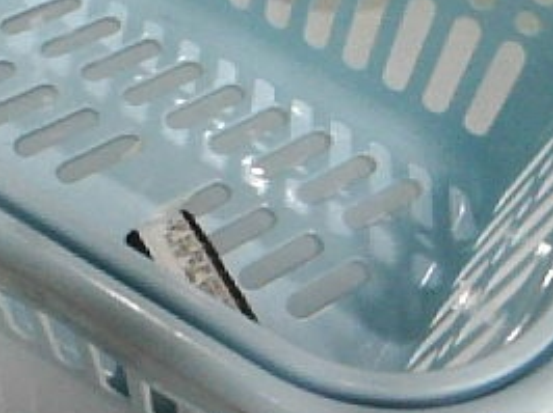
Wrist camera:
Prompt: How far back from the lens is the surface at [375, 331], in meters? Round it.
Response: Somewhere near 0.40 meters.

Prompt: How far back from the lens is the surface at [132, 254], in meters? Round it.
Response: Somewhere near 0.20 meters.

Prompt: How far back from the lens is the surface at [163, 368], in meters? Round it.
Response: Somewhere near 0.20 meters.

